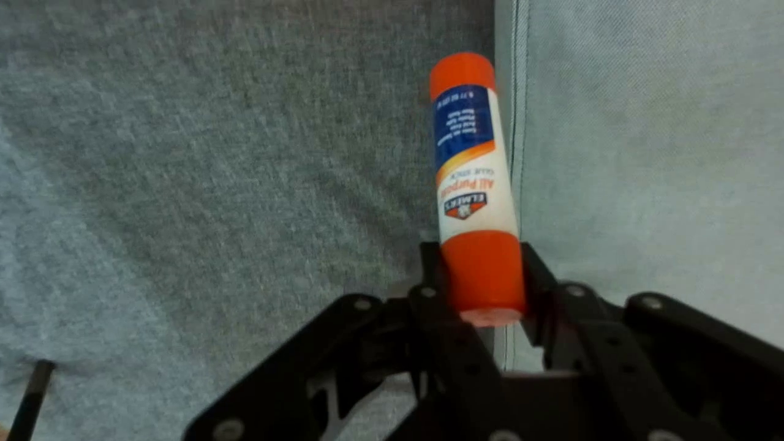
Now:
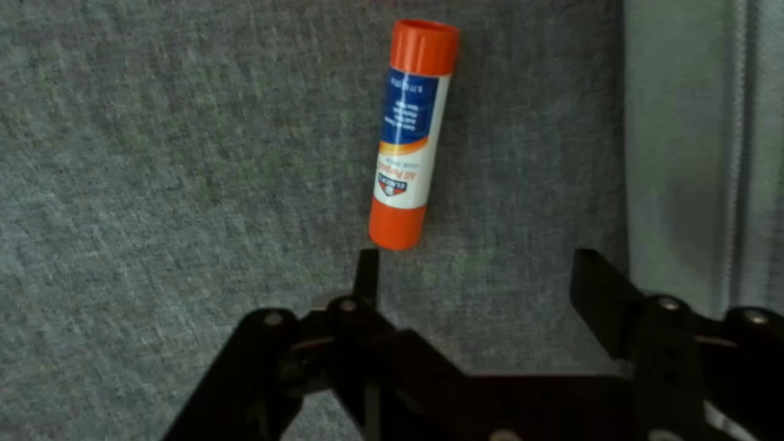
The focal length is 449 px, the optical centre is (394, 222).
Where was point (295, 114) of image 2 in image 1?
[297, 60]
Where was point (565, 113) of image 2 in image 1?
hidden
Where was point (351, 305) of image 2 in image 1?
on the gripper
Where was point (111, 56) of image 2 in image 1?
[187, 20]
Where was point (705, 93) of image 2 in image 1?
[508, 85]
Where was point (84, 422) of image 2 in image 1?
[170, 229]
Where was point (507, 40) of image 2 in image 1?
[428, 21]
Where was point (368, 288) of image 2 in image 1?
on the gripper
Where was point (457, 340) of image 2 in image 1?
[396, 195]
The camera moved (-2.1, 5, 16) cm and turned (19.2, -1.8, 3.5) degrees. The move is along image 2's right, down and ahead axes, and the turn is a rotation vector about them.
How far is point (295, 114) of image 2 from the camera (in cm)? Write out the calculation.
In image 1: (297, 60)
Lens distortion: small
Corrected for the turn = (297, 60) rotated by (-19.2, 1.8, -3.5) degrees = (312, 223)
Disparity in y = 223 - 114 = 109 px
Pixels from centre = 223 - 222 = 1 px
Depth = (focal length * move down - pixels from centre * move ahead) / disparity = (449 * 5 - 1 * 16) / 109 = (2245 - 16) / 109 = 2229 / 109 = 20.4 cm
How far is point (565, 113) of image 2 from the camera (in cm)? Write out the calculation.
In image 1: hidden, so can't triangulate
Depth by eye ~ 22.3 cm
